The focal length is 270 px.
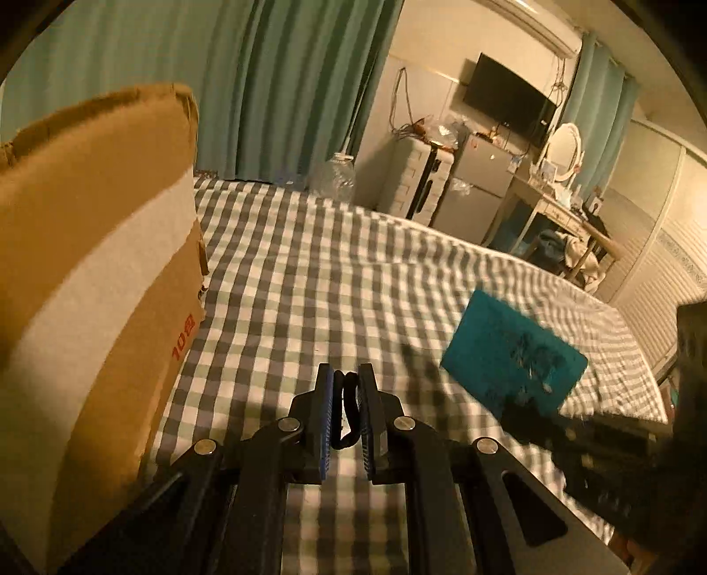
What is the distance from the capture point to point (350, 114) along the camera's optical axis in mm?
1423

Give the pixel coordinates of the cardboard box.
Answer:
[88, 283]

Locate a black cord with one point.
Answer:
(347, 416)

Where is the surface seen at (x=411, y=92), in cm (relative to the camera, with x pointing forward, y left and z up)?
(127.8, -42.2, 129.6)

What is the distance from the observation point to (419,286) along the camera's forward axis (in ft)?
0.814

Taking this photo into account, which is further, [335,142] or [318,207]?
[335,142]

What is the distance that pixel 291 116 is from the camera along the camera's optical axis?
143.1 centimetres

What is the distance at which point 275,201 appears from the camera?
25.8cm

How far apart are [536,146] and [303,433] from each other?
219.5cm

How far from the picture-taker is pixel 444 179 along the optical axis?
1303 millimetres

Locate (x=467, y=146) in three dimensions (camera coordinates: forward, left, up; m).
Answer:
(1.179, -0.665, 0.835)

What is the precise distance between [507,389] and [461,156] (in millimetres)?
1470

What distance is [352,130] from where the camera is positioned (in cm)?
149.8

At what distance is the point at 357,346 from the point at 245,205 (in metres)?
0.174

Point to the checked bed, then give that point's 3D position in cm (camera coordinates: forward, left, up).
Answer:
(336,274), at (22.6, 0.6, 2.3)

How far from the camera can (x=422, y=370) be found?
18.2 centimetres

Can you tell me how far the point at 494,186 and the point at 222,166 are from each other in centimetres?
172.7

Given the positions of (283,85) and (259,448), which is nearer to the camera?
(259,448)

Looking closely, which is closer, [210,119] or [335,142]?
[210,119]

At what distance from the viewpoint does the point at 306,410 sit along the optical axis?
0.291 feet
